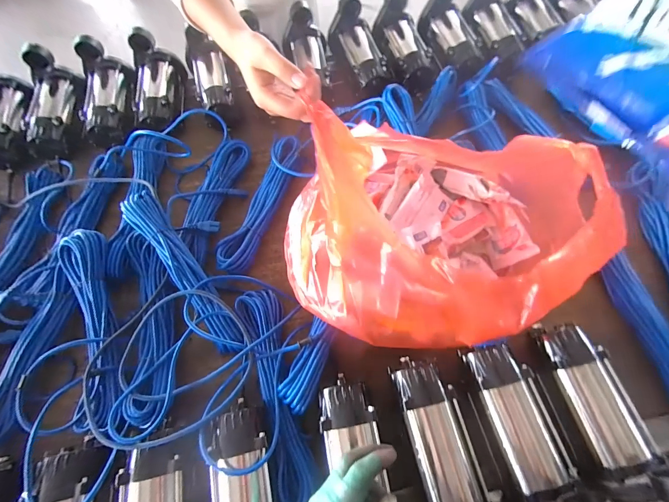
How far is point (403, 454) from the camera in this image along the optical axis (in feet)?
1.716

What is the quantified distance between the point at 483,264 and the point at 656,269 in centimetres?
37.3

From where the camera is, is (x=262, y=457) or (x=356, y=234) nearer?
(x=356, y=234)

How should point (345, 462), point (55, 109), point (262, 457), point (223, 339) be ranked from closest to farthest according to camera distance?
point (345, 462) < point (262, 457) < point (223, 339) < point (55, 109)

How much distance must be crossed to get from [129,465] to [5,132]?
77.1 centimetres

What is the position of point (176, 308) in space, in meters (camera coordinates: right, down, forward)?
(-0.293, 0.106, 0.591)

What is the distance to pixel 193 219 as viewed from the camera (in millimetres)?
661

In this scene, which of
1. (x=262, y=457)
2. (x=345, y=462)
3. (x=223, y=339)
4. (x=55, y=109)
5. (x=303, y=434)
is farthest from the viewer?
(x=55, y=109)

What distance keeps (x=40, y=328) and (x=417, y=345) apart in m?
0.655

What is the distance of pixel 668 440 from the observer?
0.530m

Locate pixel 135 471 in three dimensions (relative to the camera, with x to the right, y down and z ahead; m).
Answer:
(-0.281, 0.311, 0.449)

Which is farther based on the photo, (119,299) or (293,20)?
(293,20)

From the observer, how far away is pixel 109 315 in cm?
58.4

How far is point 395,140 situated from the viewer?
0.467 meters

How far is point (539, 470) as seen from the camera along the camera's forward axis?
44.9cm

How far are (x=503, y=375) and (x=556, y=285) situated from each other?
0.166m

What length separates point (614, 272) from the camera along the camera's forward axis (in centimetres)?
61.1

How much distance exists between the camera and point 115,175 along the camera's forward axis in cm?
70.8

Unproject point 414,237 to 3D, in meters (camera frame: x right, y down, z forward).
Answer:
(0.127, -0.022, 0.506)

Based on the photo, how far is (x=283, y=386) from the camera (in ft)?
1.678

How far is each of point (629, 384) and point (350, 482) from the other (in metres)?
0.580

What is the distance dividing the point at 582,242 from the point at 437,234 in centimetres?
18.4
